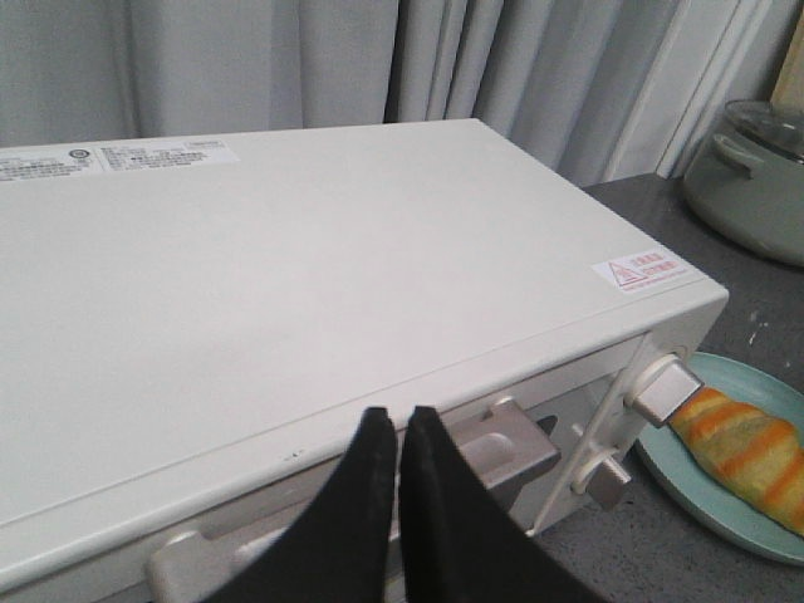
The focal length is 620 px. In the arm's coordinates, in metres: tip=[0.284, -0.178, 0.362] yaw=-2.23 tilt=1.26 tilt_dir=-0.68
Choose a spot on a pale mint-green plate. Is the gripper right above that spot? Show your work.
Pale mint-green plate: pixel (712, 505)
Going straight down, the gripper lands at: (377, 589)
Offset right in the image ≈ 0.248 m
Offset up in the image ≈ 0.173 m
Image right, in the arm's axes = (cos(yaw), sin(yaw)) = (cos(-2.23), sin(-2.23)) = (-0.612, -0.790)
Image up, in the arm's axes = (-sin(yaw), cos(yaw)) = (0.790, -0.612)
Move = offset right × image right + offset up × image up = 0.248 × (-0.612, -0.790) + 0.173 × (0.790, -0.612) = (-0.015, -0.302) m
New position = tip + move = (0.284, -0.178) + (-0.015, -0.302) = (0.269, -0.480) m
Length of the move = √((-0.015)² + (-0.302)²) = 0.302 m
Lined up (within 0.02 m)? 0.302 ≥ 0.02, so no
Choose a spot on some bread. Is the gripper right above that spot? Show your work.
Bread: pixel (749, 449)
Going straight down, the gripper lands at: (377, 589)
Offset right in the image ≈ 0.274 m
Offset up in the image ≈ 0.203 m
Image right, in the arm's axes = (cos(yaw), sin(yaw)) = (cos(-2.23), sin(-2.23)) = (-0.612, -0.790)
Image up, in the arm's axes = (-sin(yaw), cos(yaw)) = (0.790, -0.612)
Move = offset right × image right + offset up × image up = 0.274 × (-0.612, -0.790) + 0.203 × (0.790, -0.612) = (-0.007, -0.341) m
New position = tip + move = (0.284, -0.178) + (-0.007, -0.341) = (0.277, -0.519) m
Length of the move = √((-0.007)² + (-0.341)²) = 0.341 m
Lined up (within 0.02 m)? 0.341 ≥ 0.02, so no
